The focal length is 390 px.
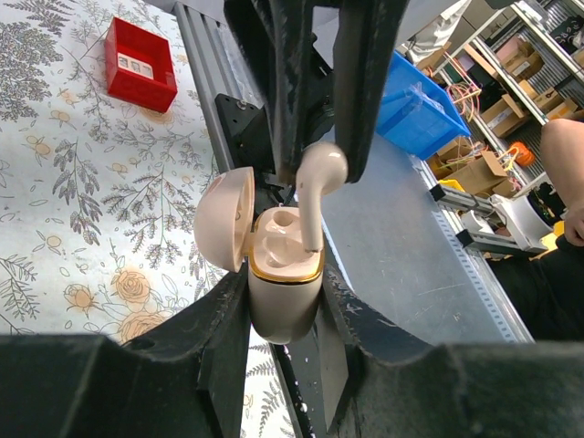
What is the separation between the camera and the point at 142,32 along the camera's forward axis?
456 mm

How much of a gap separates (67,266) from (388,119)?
66.1 centimetres

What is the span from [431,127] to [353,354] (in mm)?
823

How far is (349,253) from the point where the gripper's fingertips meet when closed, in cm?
36.6

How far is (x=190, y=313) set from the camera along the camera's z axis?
93 mm

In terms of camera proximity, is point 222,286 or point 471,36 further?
point 471,36

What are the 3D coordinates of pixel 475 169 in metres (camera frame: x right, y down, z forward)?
(1.465, -0.396, 3.134)

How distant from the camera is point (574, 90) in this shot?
3342 millimetres

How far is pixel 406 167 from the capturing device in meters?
0.815

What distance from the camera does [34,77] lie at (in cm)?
35.9

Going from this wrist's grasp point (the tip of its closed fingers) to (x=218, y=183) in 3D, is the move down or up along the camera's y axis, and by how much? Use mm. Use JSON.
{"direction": "up", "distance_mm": 31}

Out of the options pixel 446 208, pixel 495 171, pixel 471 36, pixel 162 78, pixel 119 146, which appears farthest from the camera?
pixel 471 36

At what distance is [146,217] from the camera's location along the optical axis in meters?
0.346

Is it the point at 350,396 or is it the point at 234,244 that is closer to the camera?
the point at 350,396

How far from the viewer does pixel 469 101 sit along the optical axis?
382.4cm

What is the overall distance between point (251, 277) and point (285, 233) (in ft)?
0.053

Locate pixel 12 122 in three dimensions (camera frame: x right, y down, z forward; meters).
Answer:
(-0.230, -0.079, 0.318)

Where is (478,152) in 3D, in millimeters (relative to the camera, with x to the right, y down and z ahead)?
(1636, -579, 3448)

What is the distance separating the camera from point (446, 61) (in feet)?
12.989

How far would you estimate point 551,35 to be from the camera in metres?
3.508

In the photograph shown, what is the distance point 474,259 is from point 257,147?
1.720 ft

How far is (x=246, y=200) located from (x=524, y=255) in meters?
1.004

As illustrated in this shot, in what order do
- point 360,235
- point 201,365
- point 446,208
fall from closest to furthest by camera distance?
1. point 201,365
2. point 360,235
3. point 446,208

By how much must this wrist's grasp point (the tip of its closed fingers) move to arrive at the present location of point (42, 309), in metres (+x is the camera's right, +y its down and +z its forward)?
(-0.160, 0.039, 0.104)

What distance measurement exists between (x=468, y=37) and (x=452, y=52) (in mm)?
196

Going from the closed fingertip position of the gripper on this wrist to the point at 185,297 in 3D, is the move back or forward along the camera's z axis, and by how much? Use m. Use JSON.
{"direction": "forward", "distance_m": 0.175}

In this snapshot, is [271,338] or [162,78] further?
[162,78]
